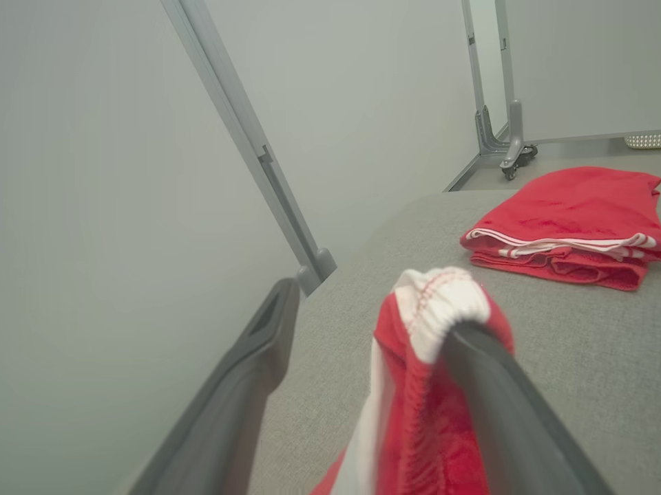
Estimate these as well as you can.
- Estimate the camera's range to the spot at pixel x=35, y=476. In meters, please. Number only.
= 0.479
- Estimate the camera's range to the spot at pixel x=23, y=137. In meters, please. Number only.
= 0.439
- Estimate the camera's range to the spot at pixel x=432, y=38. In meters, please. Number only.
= 1.051
